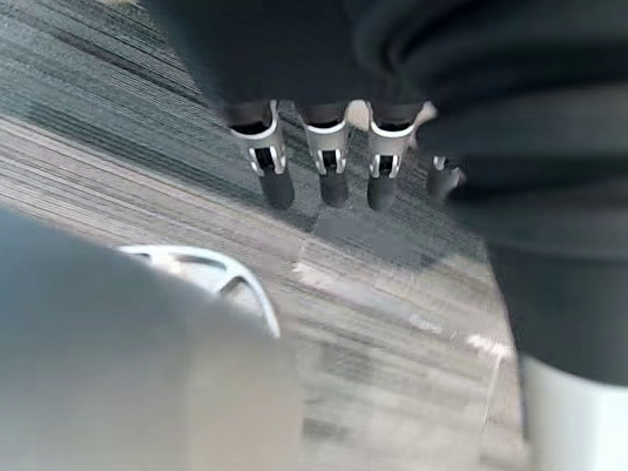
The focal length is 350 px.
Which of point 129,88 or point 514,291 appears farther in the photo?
point 129,88

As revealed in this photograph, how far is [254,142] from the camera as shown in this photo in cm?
14.0

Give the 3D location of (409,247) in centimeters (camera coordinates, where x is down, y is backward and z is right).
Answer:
(2.0, -58.8, 16.1)

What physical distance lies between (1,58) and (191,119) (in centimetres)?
24.1

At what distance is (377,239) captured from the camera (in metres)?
0.58

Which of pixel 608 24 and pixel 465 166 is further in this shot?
pixel 465 166

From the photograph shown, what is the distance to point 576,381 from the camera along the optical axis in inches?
2.31

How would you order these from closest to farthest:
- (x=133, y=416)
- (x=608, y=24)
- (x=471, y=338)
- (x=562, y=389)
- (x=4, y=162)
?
1. (x=608, y=24)
2. (x=562, y=389)
3. (x=133, y=416)
4. (x=4, y=162)
5. (x=471, y=338)

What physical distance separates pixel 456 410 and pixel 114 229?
0.62 metres

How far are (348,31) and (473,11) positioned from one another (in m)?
0.02

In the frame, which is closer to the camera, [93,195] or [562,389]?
[562,389]

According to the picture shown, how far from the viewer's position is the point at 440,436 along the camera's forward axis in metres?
0.61

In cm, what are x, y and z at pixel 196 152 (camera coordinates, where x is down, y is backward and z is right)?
(-12.4, -54.4, -17.2)

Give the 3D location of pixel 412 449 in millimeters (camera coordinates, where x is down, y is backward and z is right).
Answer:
(366, -603, 170)

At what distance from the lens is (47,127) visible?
1.668ft

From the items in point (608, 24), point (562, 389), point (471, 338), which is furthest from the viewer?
point (471, 338)

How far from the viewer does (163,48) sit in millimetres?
539

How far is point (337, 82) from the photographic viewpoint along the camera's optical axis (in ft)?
0.27

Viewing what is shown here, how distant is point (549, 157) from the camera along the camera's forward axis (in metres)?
0.05

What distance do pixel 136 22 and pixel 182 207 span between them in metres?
0.27

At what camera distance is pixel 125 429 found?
0.435 ft

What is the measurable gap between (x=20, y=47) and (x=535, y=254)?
0.67 metres

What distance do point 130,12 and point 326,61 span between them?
0.60 meters
